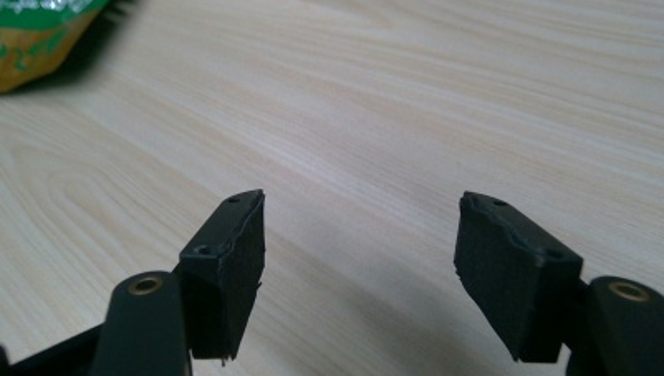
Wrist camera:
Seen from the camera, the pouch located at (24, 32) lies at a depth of 9.5 inches.
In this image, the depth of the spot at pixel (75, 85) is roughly 8.7 inches.
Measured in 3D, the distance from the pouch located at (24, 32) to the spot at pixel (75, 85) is 2.8 inches.
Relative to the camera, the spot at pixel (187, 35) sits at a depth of 8.9 inches.
